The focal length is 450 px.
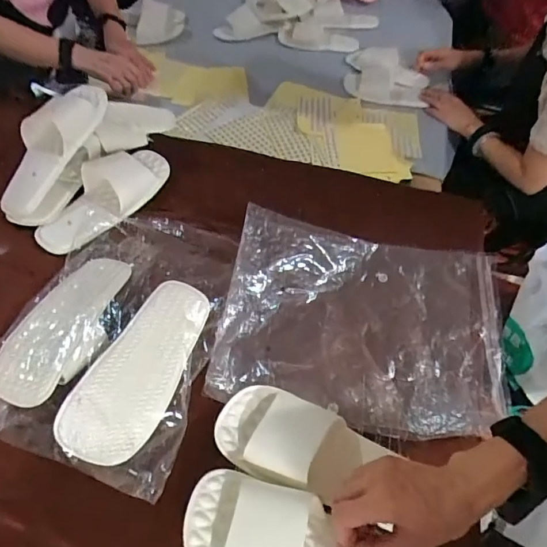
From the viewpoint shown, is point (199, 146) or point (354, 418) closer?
point (354, 418)

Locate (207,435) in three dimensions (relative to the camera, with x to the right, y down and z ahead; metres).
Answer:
(-0.077, 0.189, 0.522)

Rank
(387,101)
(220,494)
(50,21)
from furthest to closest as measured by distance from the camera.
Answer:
1. (50,21)
2. (387,101)
3. (220,494)

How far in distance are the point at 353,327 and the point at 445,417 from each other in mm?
165

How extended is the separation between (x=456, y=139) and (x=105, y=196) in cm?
81.4

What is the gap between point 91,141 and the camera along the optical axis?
811mm

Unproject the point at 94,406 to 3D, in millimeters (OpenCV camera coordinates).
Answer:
(-202, 150, 503)

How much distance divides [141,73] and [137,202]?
1.846 feet

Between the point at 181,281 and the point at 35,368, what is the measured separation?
0.202m

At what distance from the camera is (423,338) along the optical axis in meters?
0.625

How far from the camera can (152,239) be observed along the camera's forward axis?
683 mm

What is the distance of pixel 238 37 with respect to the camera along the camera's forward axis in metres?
1.456

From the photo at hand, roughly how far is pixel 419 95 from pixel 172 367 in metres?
0.971

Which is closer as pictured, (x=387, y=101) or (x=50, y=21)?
(x=387, y=101)

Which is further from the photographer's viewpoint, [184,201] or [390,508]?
[184,201]

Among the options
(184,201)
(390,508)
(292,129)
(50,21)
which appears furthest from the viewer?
(50,21)

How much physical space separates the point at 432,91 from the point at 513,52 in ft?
0.927

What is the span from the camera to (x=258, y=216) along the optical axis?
669 millimetres

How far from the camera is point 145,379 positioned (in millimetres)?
528

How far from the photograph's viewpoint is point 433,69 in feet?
3.878

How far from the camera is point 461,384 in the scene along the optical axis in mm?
573

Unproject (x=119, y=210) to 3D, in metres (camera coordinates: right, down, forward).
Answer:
(-0.257, -0.105, 0.743)

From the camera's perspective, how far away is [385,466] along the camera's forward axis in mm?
398
